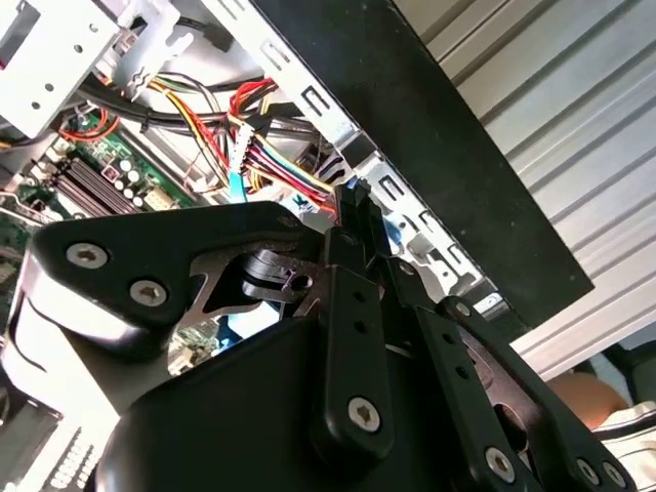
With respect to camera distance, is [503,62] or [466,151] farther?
[503,62]

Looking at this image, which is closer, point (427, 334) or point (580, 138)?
point (427, 334)

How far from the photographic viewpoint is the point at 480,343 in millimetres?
112

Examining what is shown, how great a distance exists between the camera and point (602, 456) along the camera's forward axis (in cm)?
8.7

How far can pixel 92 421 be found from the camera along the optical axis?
0.07 meters

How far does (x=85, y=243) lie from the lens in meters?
0.07

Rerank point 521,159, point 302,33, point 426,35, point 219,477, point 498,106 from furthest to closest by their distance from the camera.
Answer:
point 521,159, point 498,106, point 426,35, point 302,33, point 219,477

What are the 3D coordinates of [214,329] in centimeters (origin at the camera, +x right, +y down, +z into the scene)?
(-10.9, 8.3, 39.3)

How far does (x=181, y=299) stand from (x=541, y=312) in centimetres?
17.8

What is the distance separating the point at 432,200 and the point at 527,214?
0.139 ft

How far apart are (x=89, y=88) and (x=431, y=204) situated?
197 mm

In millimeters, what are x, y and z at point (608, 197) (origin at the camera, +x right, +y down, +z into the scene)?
(251, -42, 358)

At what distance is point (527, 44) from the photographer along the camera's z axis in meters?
0.30

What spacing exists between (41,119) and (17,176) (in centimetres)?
21.4

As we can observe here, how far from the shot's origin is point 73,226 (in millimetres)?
75

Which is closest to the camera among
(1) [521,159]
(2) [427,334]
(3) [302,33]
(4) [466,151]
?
(2) [427,334]

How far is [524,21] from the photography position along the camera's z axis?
0.29 metres

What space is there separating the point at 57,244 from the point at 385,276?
86 millimetres

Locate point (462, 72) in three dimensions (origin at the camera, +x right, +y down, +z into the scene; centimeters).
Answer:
(10.4, -13.2, 30.9)

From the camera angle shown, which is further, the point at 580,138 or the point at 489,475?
the point at 580,138

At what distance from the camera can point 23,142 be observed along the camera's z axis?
296mm

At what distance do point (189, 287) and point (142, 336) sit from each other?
13mm

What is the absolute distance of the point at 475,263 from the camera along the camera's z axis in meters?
0.18
